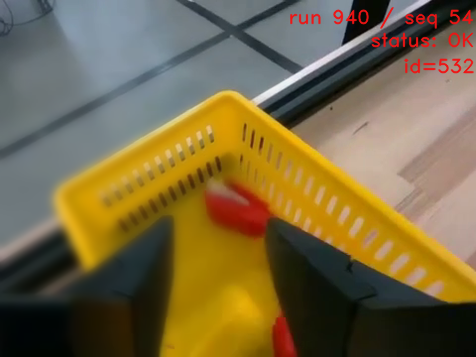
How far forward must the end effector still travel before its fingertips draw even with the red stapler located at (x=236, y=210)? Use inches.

About 2.5 inches, forward only.

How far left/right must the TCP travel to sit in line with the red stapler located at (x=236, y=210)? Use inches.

0.5 inches right or so.

